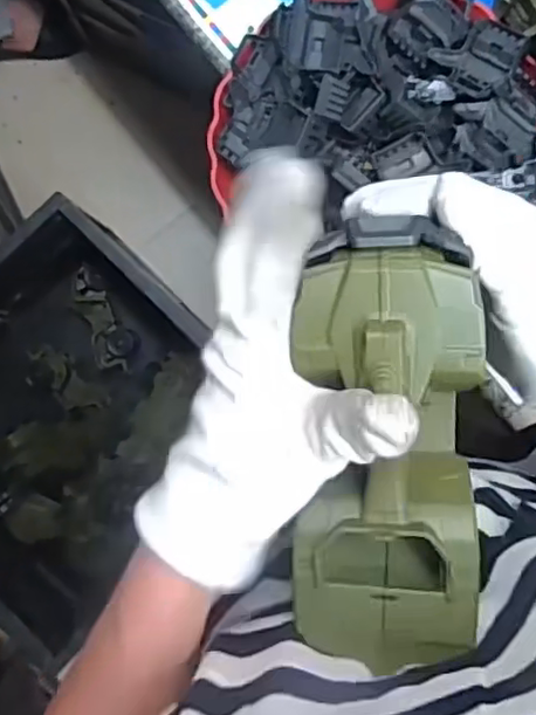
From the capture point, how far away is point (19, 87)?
3.895 ft

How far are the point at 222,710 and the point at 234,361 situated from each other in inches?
5.27

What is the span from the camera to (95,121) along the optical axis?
1.26 meters

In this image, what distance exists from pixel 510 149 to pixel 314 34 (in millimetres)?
161

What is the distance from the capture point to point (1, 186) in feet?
3.92

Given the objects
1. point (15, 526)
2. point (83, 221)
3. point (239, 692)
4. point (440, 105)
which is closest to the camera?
point (239, 692)

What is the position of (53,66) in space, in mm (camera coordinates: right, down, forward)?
(-362, -495, 1191)

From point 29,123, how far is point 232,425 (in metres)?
1.09

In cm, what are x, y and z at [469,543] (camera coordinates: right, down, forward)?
(8.5, 7.7, 30.2)

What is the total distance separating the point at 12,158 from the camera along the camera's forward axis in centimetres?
123.3

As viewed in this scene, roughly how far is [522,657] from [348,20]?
395 mm

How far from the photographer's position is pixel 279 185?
0.973 feet

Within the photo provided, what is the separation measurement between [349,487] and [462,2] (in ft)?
1.15

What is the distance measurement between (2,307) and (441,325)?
3.170 ft

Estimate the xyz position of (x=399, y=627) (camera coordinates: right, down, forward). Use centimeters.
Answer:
(5.6, 11.3, 31.0)

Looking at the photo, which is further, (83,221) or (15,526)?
(15,526)

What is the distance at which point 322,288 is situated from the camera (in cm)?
29.4

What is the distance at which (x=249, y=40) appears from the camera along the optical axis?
482 millimetres

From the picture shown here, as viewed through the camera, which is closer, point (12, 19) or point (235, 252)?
point (235, 252)

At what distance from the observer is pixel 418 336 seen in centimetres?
28.7

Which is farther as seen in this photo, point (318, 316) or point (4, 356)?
point (4, 356)

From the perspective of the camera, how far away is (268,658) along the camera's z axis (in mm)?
313

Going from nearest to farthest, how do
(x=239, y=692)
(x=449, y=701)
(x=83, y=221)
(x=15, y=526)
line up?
1. (x=449, y=701)
2. (x=239, y=692)
3. (x=83, y=221)
4. (x=15, y=526)
